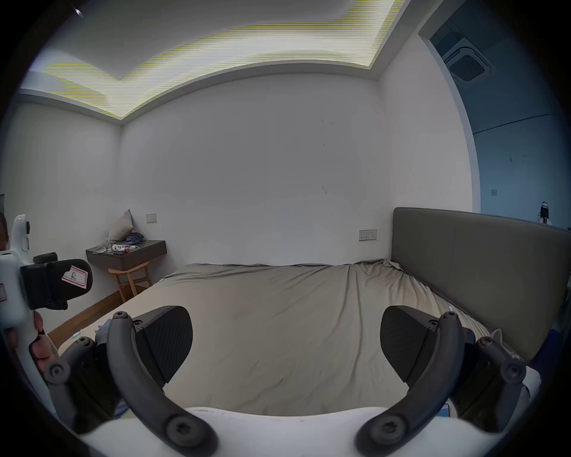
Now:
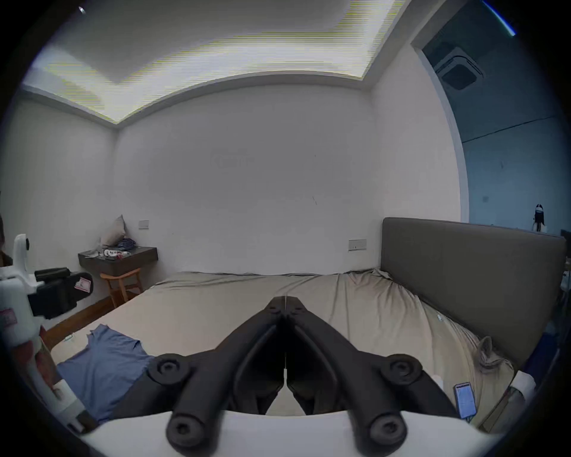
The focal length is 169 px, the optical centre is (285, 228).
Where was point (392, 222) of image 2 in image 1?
[403, 212]
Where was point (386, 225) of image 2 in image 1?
[397, 216]
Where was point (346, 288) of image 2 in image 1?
[357, 279]
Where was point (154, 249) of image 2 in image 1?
[163, 242]
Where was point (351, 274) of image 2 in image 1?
[362, 265]
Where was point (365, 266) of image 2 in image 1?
[376, 256]
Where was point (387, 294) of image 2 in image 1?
[399, 285]
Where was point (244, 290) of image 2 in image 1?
[254, 282]
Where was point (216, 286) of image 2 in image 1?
[225, 278]
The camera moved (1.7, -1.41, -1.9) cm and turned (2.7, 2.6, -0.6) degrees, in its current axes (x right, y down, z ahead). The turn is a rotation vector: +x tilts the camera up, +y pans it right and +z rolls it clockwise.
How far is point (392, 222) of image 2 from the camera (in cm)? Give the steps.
Match in image 1: (403, 212)
Lens distortion: too large to triangulate
Depth: about 121.4 cm
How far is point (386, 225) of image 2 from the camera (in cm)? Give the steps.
Match in image 1: (397, 216)
Lens distortion: too large to triangulate
Depth: about 131.1 cm
